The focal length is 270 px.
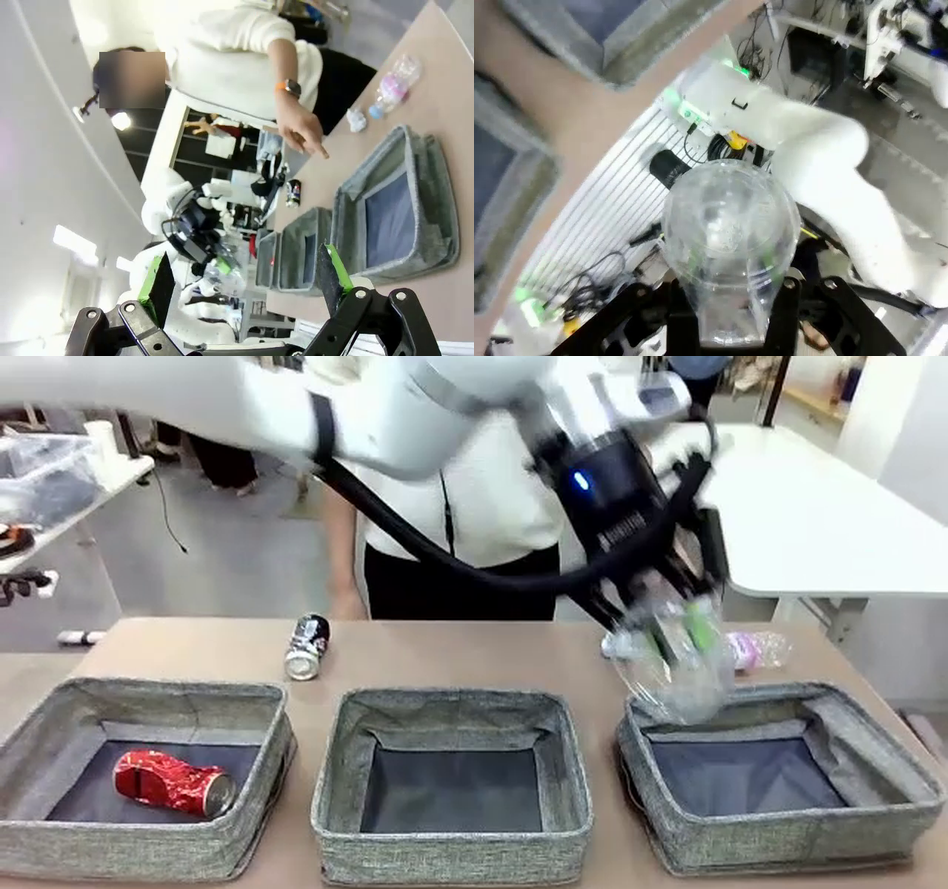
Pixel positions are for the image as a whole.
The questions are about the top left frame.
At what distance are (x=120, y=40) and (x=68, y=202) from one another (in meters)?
2.45

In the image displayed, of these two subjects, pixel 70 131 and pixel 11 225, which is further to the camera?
pixel 70 131

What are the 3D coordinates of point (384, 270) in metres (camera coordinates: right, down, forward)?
(0.212, 0.117, 0.332)

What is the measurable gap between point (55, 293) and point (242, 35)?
268.2 cm

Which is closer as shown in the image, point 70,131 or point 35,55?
point 35,55

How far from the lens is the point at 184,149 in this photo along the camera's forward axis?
6.54 metres

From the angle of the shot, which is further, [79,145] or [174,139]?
[174,139]

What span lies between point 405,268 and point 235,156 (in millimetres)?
6372

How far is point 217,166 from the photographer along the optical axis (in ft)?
21.64

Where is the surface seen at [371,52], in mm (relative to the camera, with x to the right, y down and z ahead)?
(1227, -1214, 2016)

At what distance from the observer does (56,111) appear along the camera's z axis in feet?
6.32

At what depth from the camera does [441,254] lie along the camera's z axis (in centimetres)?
28.2

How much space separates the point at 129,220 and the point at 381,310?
15.486ft

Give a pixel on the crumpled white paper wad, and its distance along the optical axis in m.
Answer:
[355, 120], 0.630 m

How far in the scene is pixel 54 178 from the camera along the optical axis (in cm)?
207.2

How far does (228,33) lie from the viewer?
721 mm

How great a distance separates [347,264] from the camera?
0.54m

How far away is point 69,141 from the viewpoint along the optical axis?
88.99 inches
